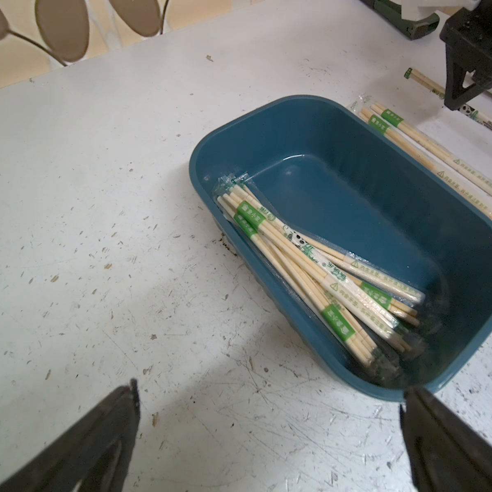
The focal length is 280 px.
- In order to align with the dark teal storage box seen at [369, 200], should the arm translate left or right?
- The answer is right.
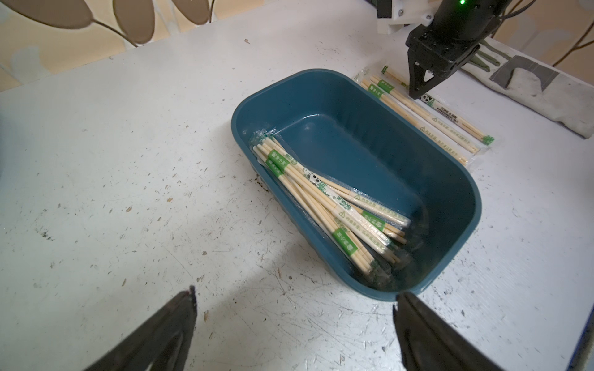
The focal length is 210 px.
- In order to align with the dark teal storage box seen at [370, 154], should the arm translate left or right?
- The answer is right.
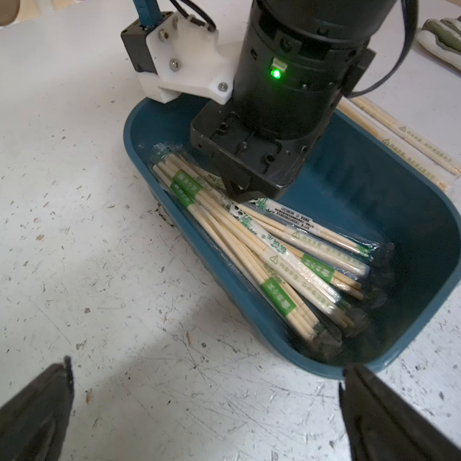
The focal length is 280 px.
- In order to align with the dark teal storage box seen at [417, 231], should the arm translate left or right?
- The answer is right.
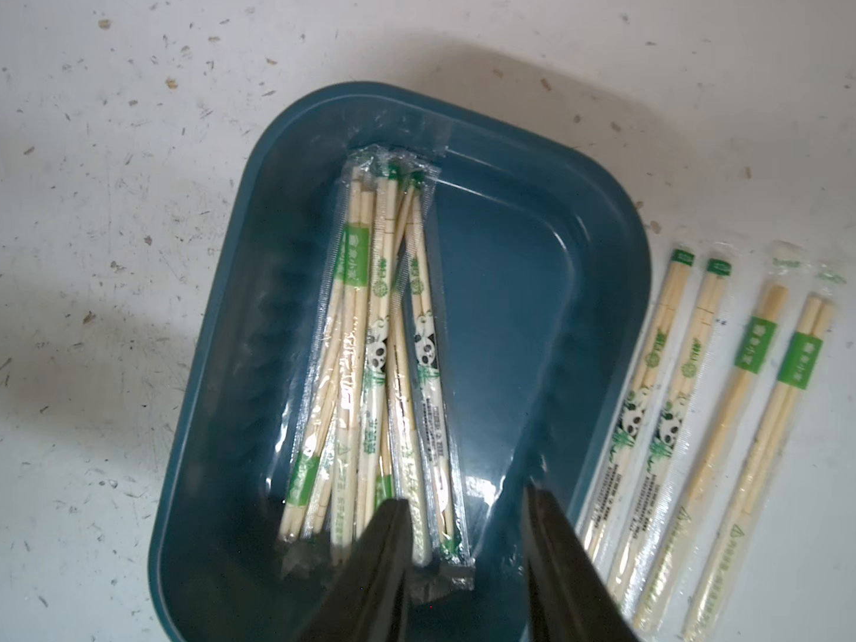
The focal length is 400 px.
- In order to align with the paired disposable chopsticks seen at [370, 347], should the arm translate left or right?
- The answer is left.
